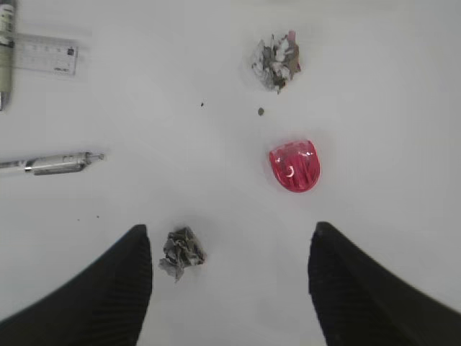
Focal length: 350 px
the ruler length (millimetres) ... 52
estimated width of the red pencil sharpener (millimetres) ... 37
gripper opening for the ruler (millimetres) ... 29
dist the red pencil sharpener at column 295, row 162 to the ruler at column 37, row 53 (millimetres) ... 233
